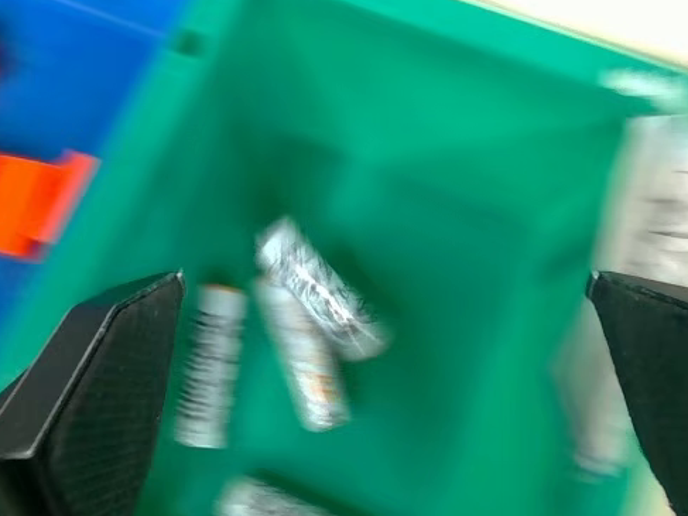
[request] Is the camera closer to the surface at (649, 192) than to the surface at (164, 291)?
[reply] no
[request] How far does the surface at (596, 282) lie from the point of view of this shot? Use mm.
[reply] Looks like 100 mm.
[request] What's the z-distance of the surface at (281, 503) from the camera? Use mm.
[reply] It's roughly 158 mm from the lens.
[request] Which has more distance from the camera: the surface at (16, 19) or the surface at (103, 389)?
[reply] Looks like the surface at (16, 19).
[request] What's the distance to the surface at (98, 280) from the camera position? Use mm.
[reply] Roughly 109 mm from the viewpoint.
